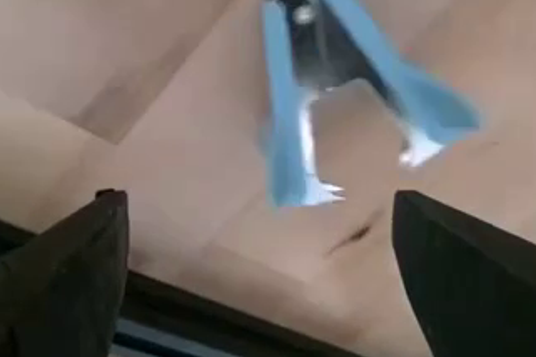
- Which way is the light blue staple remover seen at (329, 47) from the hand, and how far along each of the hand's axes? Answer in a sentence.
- The light blue staple remover seen at (329, 47) is 0.6 in right, 1.2 in up and 0.7 in forward.
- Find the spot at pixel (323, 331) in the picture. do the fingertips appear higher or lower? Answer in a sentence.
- The fingertips are higher in the picture.
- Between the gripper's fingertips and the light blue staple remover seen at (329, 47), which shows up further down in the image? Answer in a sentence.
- In the image, the gripper's fingertips appear further down.
